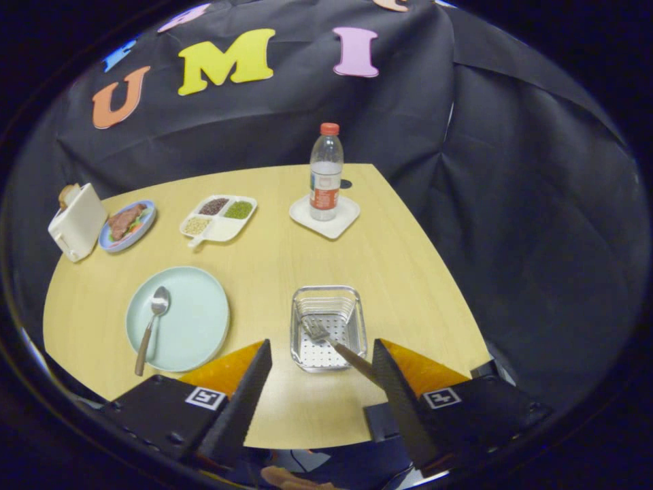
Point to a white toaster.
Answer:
(75, 221)

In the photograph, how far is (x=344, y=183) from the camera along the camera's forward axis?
2.037 feet

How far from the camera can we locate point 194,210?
473 millimetres

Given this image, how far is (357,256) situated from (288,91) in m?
0.681

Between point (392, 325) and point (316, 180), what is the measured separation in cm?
31.0

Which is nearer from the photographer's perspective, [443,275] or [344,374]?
[344,374]

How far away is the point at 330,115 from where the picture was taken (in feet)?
2.185

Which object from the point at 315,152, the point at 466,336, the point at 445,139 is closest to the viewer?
the point at 466,336

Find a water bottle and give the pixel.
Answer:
(326, 174)

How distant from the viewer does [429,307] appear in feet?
1.032

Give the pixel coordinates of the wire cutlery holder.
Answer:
(328, 299)

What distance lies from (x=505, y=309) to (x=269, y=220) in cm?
86.0

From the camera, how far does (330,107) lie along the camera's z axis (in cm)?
64.0

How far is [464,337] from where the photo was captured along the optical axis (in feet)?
0.877

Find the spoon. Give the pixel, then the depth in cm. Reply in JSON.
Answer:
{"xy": [152, 327], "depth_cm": 24.7}

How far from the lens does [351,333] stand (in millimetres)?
263

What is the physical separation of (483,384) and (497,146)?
784 mm

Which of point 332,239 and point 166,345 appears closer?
point 166,345

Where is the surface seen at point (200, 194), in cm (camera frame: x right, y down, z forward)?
(-37.7, -17.4, 56.2)

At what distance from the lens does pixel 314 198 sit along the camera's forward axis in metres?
0.421

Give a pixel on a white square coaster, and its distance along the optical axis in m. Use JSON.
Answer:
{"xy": [351, 217], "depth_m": 0.474}

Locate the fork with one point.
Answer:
[331, 342]

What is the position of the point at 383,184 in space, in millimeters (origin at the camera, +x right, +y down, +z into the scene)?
(175, -212, 633)
